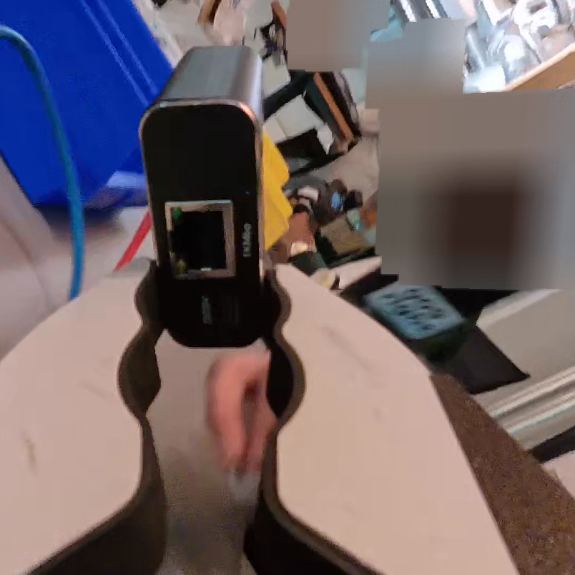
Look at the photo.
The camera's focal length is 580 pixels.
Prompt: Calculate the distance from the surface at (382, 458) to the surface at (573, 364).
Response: 464.3 cm

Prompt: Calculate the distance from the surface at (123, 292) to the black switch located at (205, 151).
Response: 3.1 cm

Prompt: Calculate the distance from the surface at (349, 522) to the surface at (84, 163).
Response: 32.9 cm

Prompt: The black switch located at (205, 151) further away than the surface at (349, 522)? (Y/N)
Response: Y

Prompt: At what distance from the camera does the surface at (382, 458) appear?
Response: About 7.9 cm.

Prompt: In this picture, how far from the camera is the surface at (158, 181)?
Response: Looks like 10.9 cm.

